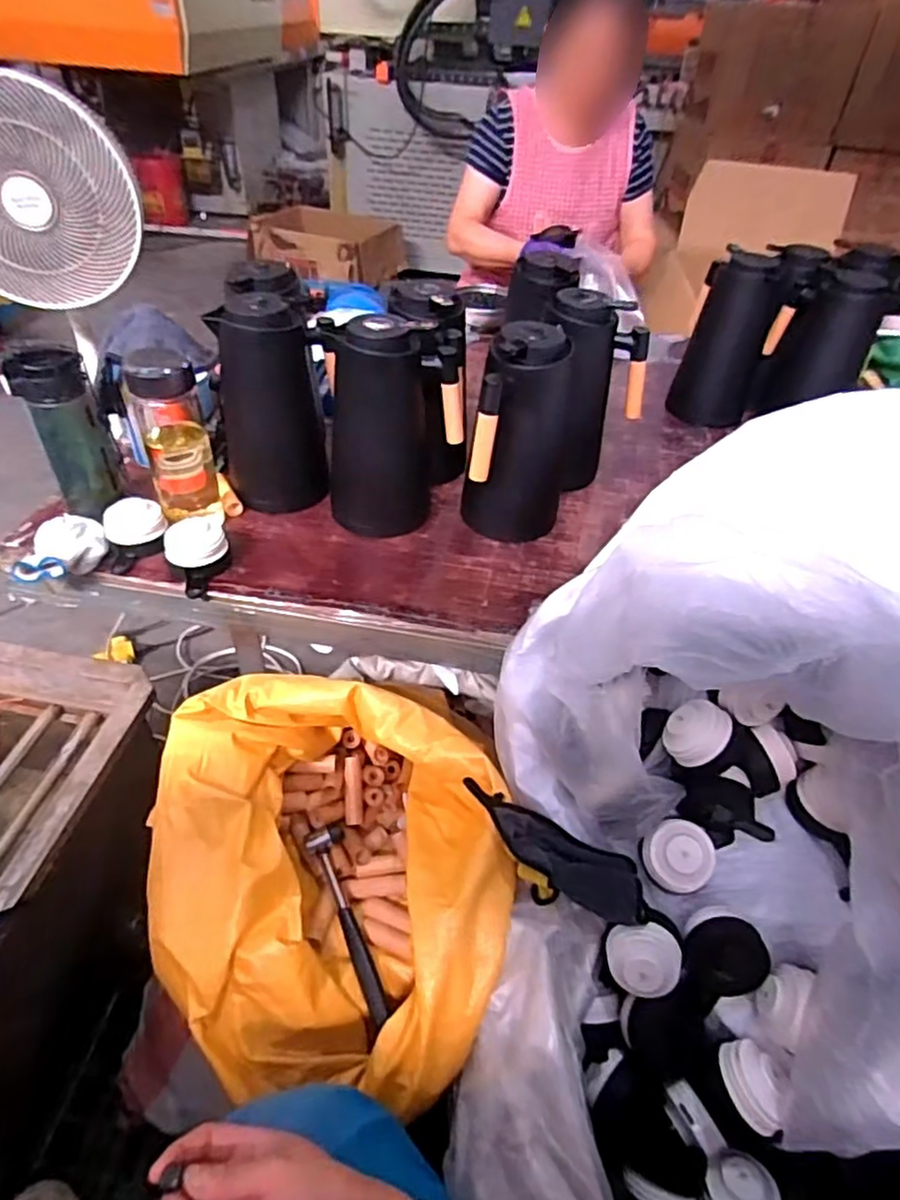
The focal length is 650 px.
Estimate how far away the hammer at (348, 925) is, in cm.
71.7
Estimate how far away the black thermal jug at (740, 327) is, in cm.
108.4
